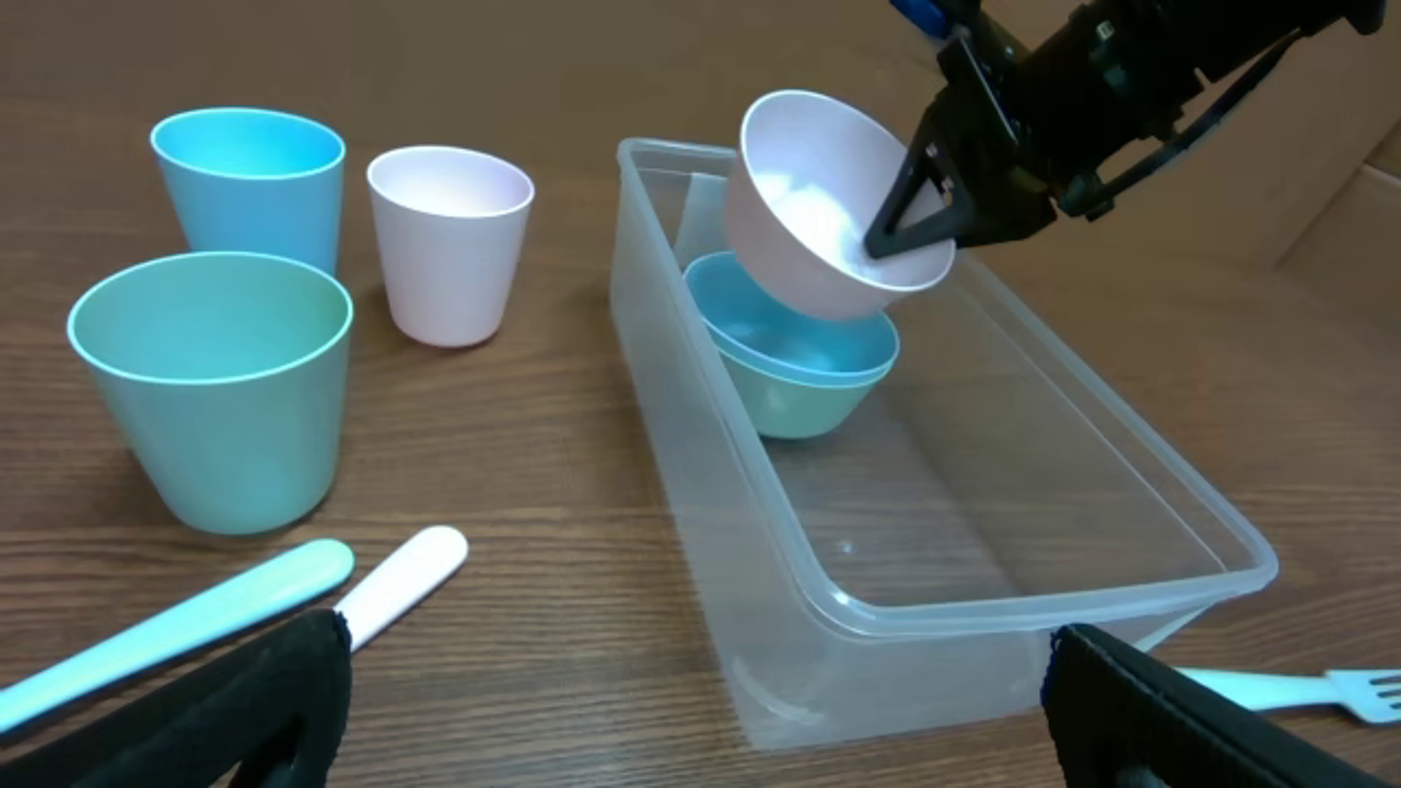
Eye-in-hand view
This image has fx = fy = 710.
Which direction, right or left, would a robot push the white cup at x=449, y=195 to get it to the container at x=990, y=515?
right
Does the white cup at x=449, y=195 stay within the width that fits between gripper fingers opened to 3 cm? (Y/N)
N
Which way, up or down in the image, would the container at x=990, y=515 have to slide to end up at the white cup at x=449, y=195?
up
